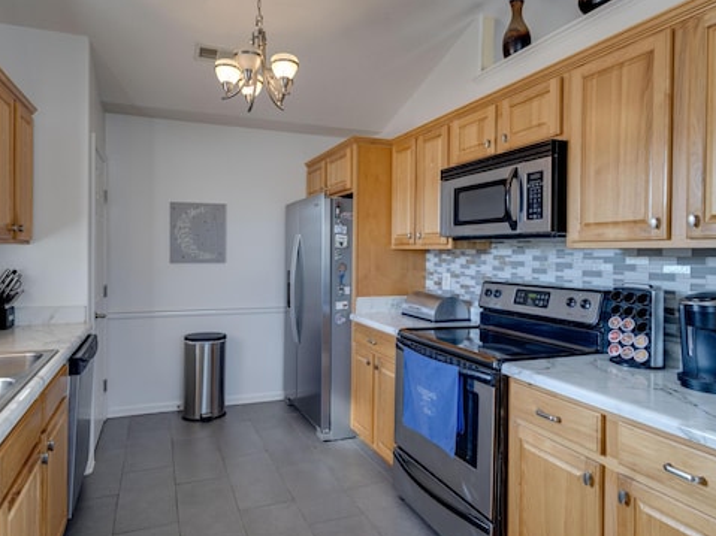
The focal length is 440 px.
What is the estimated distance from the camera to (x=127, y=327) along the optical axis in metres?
3.60

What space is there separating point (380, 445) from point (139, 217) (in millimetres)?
2639

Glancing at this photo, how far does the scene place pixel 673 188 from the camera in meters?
1.69

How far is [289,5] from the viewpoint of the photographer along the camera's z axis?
8.63ft

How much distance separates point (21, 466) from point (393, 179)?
8.92ft

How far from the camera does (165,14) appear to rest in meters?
2.55

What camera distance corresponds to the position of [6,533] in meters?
1.18

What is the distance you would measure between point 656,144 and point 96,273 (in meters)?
3.14

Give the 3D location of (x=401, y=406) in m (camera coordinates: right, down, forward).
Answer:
(0.23, 0.76, 2.50)

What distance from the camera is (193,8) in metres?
2.53

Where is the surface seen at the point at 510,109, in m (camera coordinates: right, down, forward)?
(0.77, -0.82, 2.35)

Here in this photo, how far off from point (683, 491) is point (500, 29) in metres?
2.85

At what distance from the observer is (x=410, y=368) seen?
2.41m

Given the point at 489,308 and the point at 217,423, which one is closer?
the point at 489,308

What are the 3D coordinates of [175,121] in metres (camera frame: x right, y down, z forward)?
(-1.60, -1.29, 3.69)

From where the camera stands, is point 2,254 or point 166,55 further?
point 166,55

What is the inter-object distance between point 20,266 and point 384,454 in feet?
8.09

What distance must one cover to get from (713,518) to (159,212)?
3738 millimetres

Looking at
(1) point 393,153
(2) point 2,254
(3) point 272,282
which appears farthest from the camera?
(3) point 272,282

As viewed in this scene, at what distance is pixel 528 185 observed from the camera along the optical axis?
2.19 m

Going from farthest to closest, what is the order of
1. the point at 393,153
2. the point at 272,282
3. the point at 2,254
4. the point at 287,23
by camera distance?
1. the point at 272,282
2. the point at 393,153
3. the point at 287,23
4. the point at 2,254

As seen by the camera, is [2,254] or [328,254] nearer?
[2,254]

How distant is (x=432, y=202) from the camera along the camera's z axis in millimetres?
2919
